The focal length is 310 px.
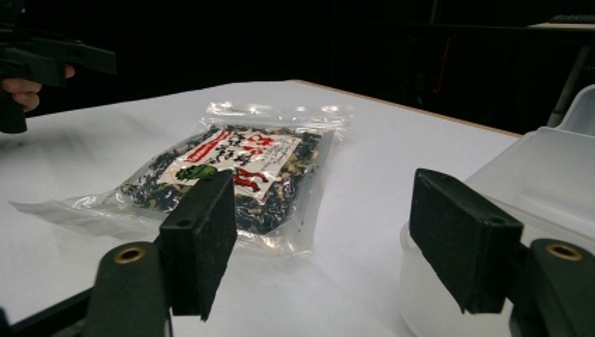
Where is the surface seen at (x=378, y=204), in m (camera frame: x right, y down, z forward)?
(0.068, 0.029, 0.254)

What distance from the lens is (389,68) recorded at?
1.517m

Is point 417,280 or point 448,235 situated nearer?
point 448,235

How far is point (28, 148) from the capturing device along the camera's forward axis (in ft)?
1.162

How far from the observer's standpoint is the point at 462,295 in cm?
7.1

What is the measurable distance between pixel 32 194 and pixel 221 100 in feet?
1.024

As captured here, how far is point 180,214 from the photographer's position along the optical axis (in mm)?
75

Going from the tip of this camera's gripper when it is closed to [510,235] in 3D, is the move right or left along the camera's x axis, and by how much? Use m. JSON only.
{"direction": "right", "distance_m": 0.036}

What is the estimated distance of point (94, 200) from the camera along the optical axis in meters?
0.241

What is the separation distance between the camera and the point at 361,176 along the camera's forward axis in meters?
0.295

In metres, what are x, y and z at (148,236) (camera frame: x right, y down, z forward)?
(-0.107, 0.049, 0.220)

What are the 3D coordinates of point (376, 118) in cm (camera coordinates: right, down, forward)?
(11.7, -7.4, 44.3)

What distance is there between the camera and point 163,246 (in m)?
0.070

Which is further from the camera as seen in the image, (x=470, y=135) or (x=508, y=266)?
(x=470, y=135)

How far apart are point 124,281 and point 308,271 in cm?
14.5

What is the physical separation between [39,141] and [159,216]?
0.265m

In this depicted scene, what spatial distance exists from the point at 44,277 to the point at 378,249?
214mm

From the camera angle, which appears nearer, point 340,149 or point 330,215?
point 330,215

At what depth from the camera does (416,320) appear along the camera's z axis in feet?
0.451

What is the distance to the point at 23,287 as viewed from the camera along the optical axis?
181 millimetres

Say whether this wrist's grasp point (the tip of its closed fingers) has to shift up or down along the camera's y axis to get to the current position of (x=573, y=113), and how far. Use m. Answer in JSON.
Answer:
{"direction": "up", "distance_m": 0.052}

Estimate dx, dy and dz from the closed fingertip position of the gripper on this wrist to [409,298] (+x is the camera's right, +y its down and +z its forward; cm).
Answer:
(4.3, 5.1, 2.7)

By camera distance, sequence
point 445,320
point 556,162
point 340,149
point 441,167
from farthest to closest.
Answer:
point 340,149 > point 441,167 > point 556,162 > point 445,320

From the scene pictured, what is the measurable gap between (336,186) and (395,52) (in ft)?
4.612

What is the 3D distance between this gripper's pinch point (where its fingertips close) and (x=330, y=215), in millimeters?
134

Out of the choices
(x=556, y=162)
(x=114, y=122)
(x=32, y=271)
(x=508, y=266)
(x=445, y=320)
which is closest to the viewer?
(x=508, y=266)

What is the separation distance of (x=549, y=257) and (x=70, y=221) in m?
0.274
